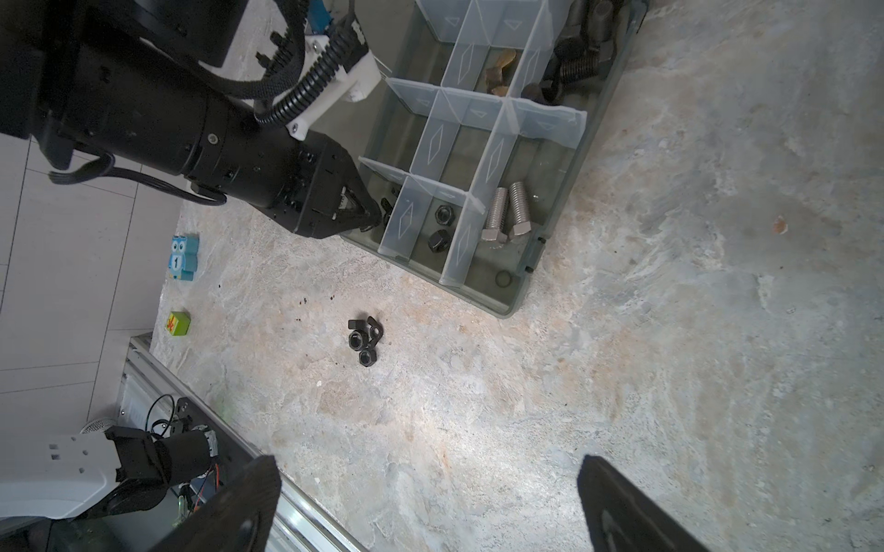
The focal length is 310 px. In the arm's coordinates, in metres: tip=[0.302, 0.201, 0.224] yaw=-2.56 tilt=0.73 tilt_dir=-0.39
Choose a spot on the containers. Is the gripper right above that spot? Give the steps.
Containers: pixel (449, 134)
Going straight down, the gripper lands at: (529, 381)
Offset right in the image ≈ -0.063 m
Offset up in the image ≈ 0.228 m
Image right, in the arm's axes = (cos(yaw), sin(yaw)) = (cos(-2.56), sin(-2.56)) = (-0.836, -0.549)
Image up, in the arm's axes = (-sin(yaw), cos(yaw)) = (0.549, -0.836)
Move = offset right × image right + offset up × image up = -0.063 × (-0.836, -0.549) + 0.228 × (0.549, -0.836) = (0.178, -0.156) m
Target = tip + move = (0.302, 0.201) + (0.178, -0.156) = (0.480, 0.045) m
Length of the move = √(0.178² + (-0.156)²) = 0.237 m
Lined up (within 0.02 m)? 0.237 ≥ 0.02, so no
